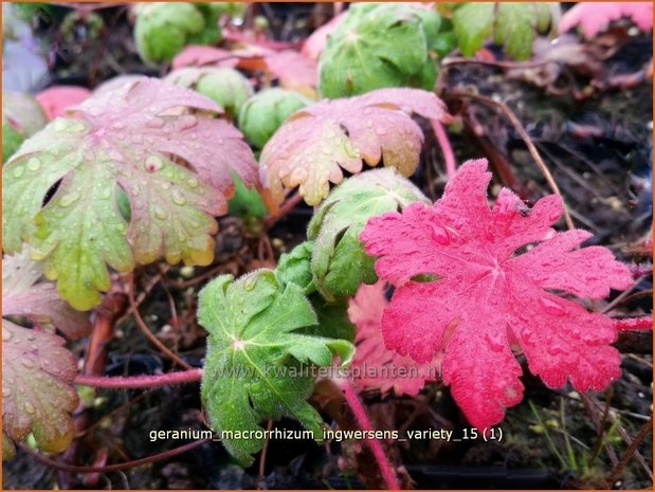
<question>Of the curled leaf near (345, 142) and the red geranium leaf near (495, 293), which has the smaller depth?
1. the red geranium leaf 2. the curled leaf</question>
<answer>1</answer>
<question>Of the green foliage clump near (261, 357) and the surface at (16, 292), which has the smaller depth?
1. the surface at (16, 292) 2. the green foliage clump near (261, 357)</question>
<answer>2</answer>
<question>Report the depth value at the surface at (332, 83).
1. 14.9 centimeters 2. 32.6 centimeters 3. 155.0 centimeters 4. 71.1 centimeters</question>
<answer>2</answer>
